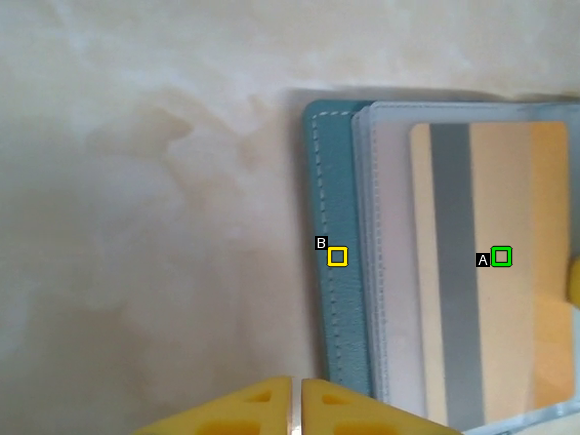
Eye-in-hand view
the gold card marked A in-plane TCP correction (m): 0.06 to the right, then 0.02 up
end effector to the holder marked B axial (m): 0.02
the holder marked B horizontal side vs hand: right
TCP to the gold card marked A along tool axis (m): 0.04
